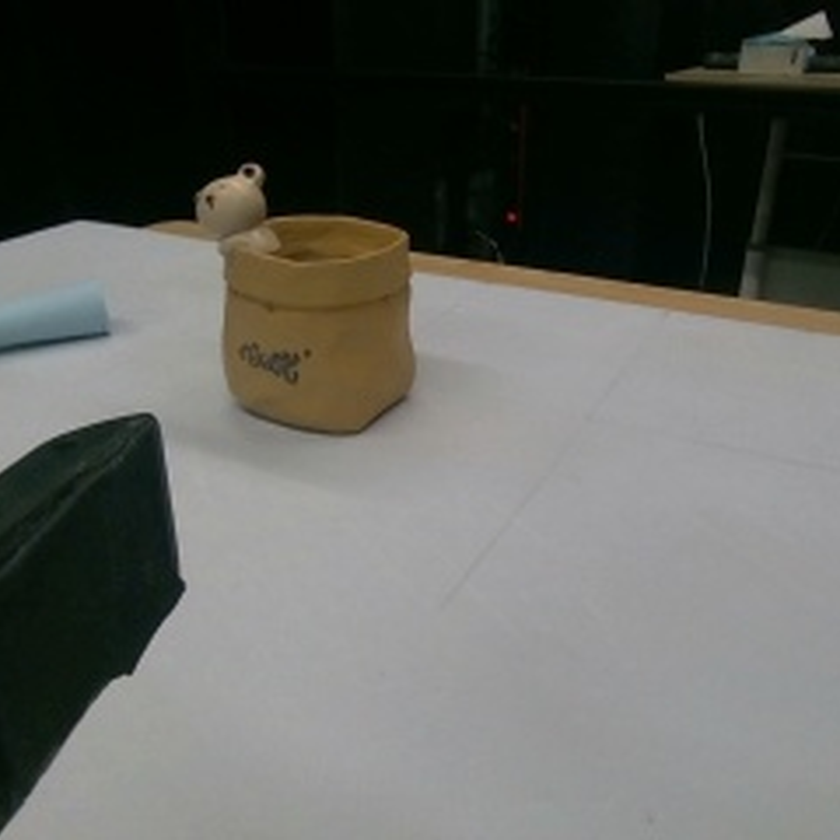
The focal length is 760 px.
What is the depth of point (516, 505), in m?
0.28
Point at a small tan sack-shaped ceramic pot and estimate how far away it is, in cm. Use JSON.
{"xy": [320, 355], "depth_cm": 30.5}
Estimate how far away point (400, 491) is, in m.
0.28
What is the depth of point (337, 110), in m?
1.42
